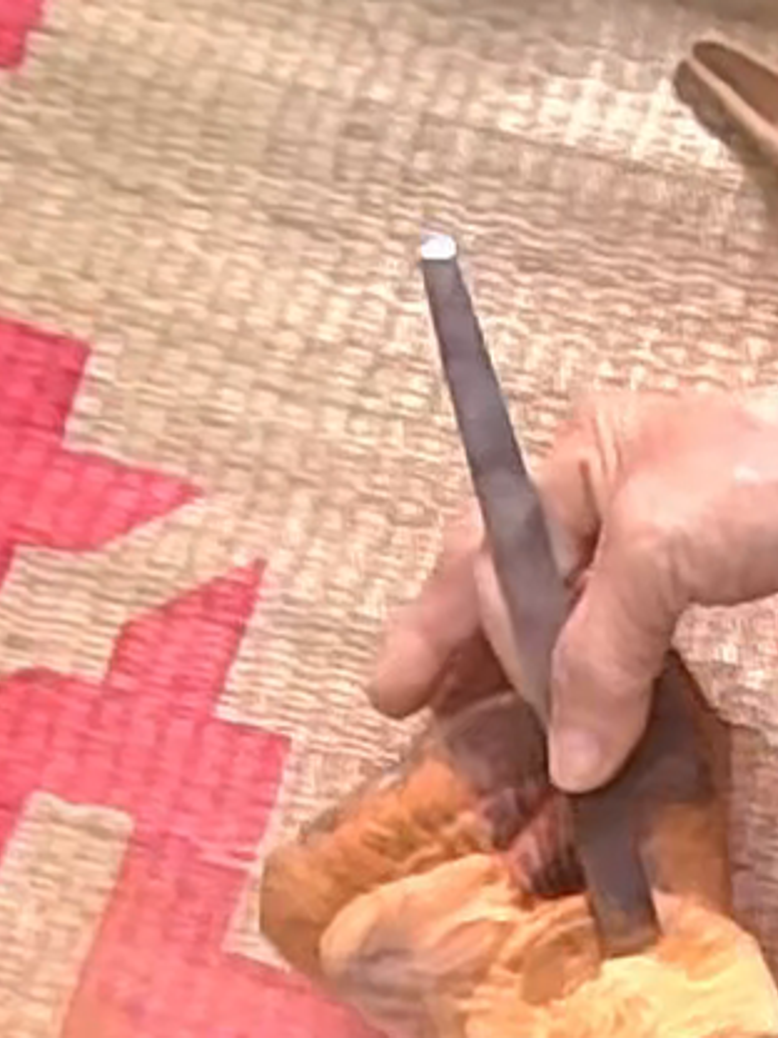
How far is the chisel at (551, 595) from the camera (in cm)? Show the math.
Opposite edges: (424, 235), (647, 950)
Actual span ≈ 17.2 cm
Span in pixels = sqrt((647 - 424)^2 + (950 - 235)^2) = 749 px
Focal length ≈ 1940 px
Depth = focal length * actual span / span in pixels = 1940 * 17.2 / 749 = 44.6 cm
